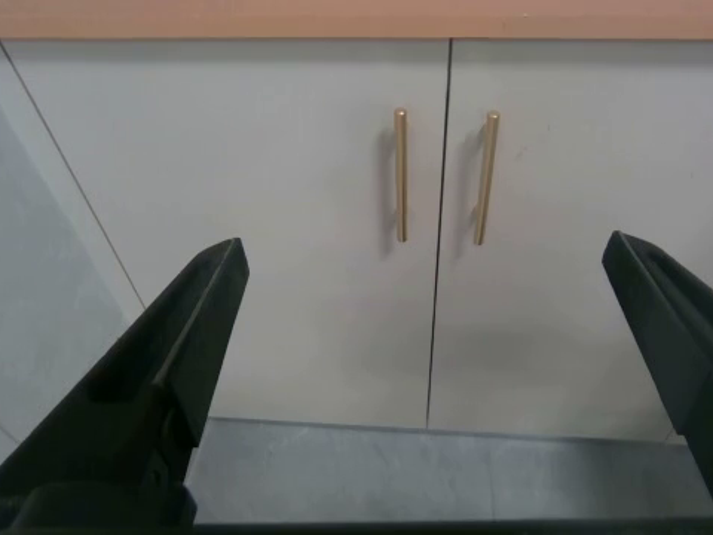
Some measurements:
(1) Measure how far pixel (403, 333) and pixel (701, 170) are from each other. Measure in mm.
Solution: Approximately 405 millimeters.
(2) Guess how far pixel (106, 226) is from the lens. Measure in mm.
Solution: Estimated at 609 millimeters.
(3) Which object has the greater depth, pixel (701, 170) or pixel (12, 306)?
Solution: Farther: pixel (12, 306)
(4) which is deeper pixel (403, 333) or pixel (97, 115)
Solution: Pixel (403, 333), by depth.
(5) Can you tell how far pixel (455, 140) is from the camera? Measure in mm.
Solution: Around 462 millimeters.
